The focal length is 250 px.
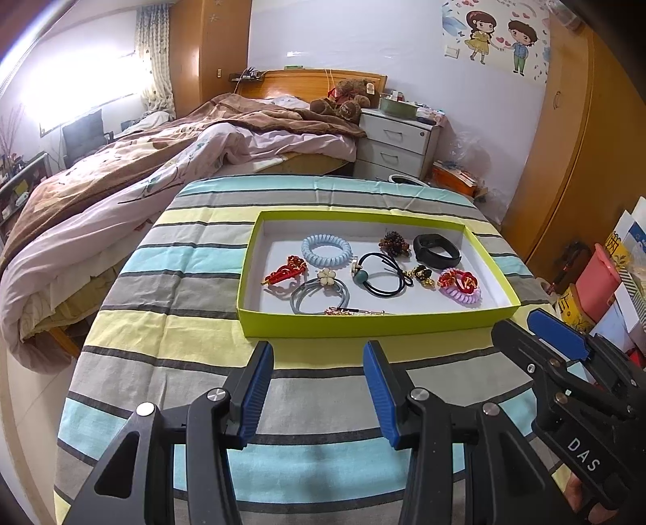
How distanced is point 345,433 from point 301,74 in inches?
86.44

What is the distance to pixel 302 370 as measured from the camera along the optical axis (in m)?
0.18

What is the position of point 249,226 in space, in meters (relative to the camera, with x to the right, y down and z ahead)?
(-0.093, -0.073, 0.310)

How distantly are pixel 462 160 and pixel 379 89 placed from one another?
0.72 metres

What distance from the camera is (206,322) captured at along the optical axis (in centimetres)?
20.0

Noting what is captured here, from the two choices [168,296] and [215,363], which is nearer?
[215,363]

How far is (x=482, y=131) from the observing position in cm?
111.3

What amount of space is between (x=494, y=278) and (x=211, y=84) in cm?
253.9

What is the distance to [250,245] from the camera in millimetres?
234

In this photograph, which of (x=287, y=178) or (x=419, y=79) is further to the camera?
(x=419, y=79)

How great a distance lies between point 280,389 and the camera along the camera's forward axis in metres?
0.17

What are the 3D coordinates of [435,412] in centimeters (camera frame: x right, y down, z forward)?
(3.7, 4.2, 6.6)

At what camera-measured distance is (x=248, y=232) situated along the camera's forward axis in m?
0.30

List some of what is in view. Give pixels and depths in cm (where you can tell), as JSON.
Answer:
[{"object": "lime-green tray", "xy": [363, 323], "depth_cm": 18.7}, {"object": "black wristband", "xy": [436, 250]}, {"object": "light-blue coil hair tie", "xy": [326, 250]}, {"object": "rumpled duvet", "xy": [141, 194], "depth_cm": 47.7}, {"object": "white nightstand", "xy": [398, 145], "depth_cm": 112.1}, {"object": "striped cloth", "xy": [169, 323], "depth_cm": 19.2}]

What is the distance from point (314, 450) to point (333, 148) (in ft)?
3.91

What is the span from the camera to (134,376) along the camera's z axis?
0.15 m

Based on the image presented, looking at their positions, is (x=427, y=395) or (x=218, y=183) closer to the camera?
(x=427, y=395)

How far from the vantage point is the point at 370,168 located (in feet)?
4.23
